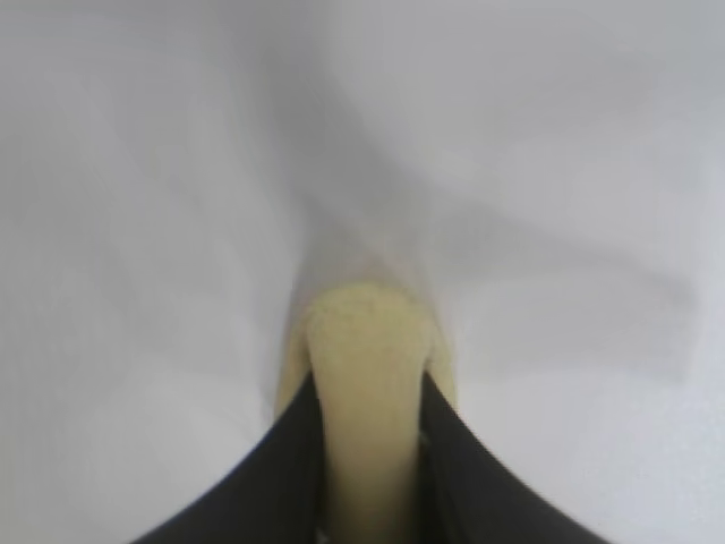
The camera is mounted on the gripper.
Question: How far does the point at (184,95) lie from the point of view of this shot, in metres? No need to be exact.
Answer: 0.13 m.

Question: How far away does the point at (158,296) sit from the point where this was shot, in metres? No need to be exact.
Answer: 0.15 m.

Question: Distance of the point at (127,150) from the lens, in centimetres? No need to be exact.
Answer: 14 cm.

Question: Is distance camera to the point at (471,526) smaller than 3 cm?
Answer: No.

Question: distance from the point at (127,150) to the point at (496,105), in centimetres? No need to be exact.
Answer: 9 cm.

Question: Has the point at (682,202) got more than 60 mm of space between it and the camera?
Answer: Yes.

